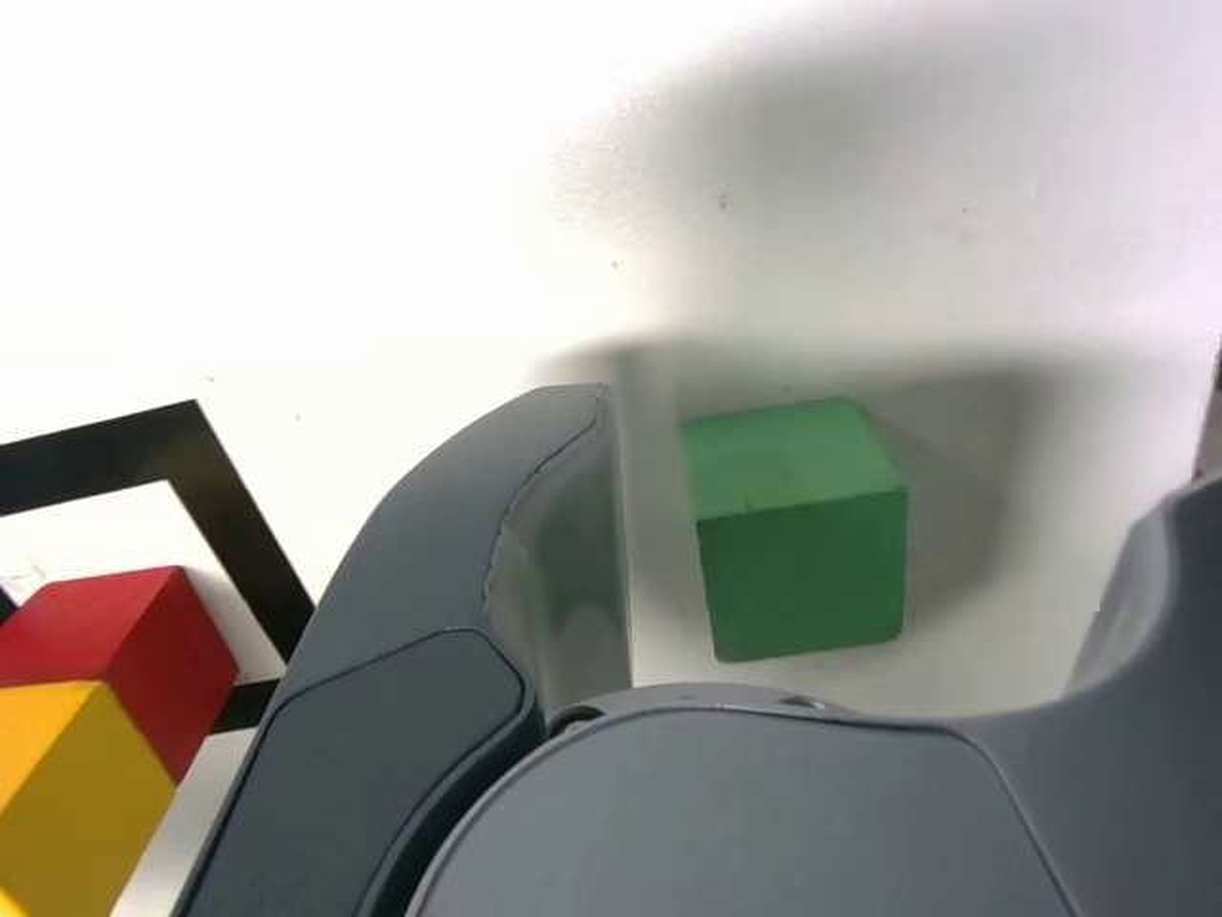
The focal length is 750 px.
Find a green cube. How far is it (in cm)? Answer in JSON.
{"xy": [791, 528], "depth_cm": 14.2}
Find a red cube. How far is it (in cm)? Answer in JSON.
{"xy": [113, 633], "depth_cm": 17.6}
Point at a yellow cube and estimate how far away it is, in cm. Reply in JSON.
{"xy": [67, 784], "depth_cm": 15.2}
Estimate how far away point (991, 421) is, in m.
0.176
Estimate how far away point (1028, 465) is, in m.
0.182
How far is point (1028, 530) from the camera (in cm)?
19.2
